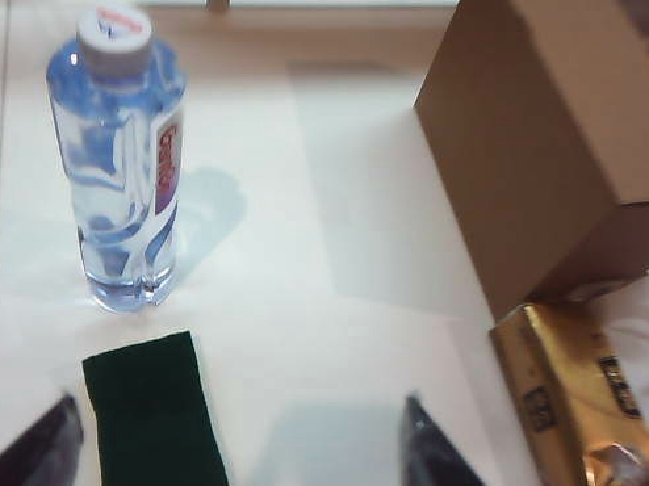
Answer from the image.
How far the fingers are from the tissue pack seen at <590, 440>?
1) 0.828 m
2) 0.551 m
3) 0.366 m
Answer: 3
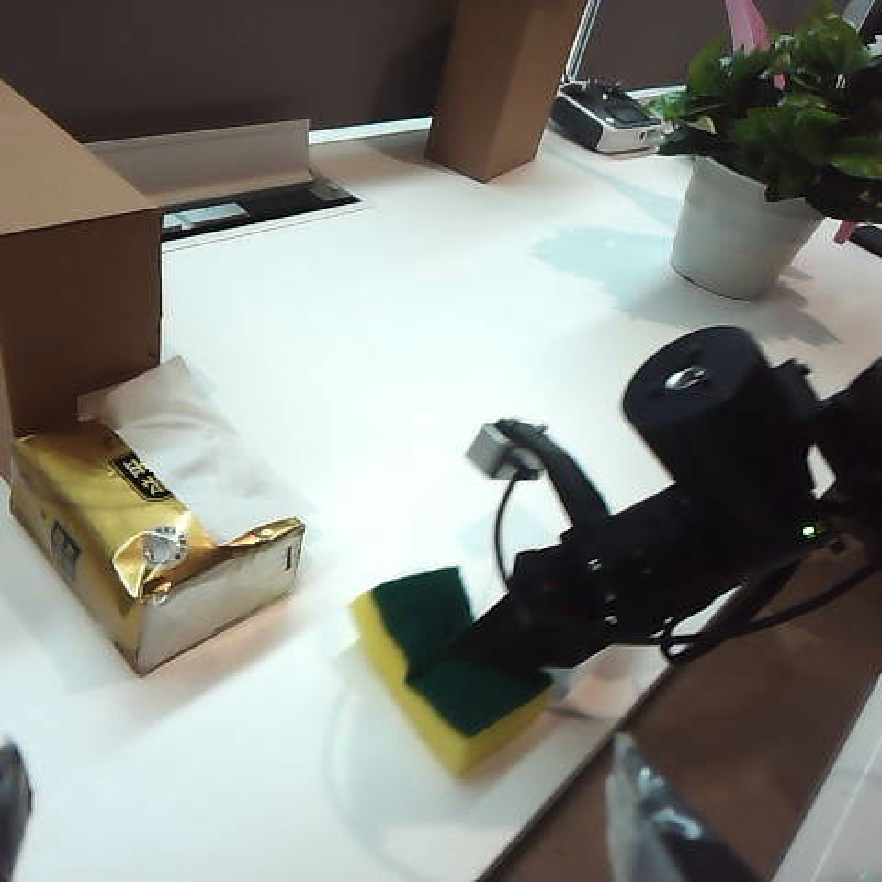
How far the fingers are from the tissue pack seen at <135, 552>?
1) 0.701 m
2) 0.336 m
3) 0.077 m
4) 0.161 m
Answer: 2
